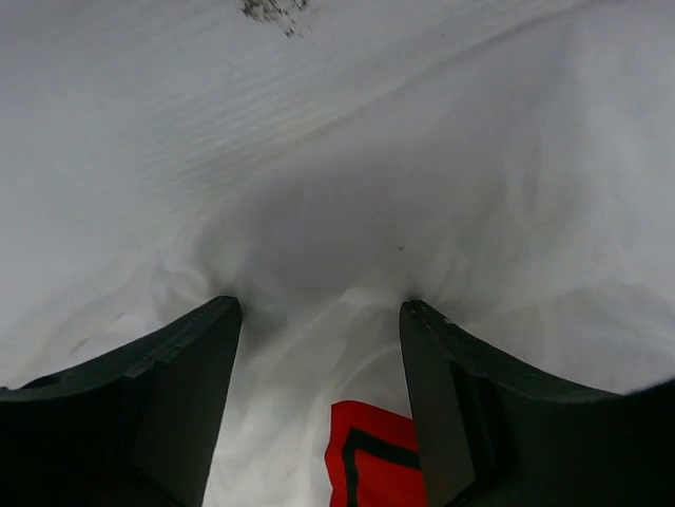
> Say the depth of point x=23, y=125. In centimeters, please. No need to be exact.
12 cm
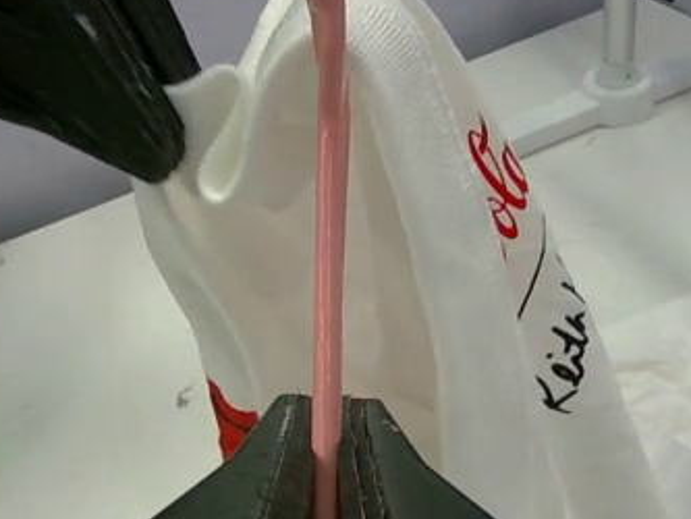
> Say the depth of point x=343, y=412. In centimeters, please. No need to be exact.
13 cm
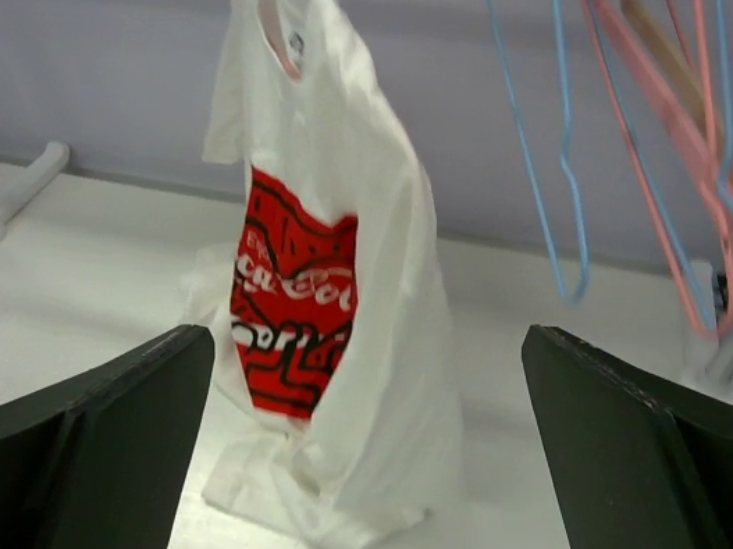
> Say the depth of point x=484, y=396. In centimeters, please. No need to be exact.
58 cm
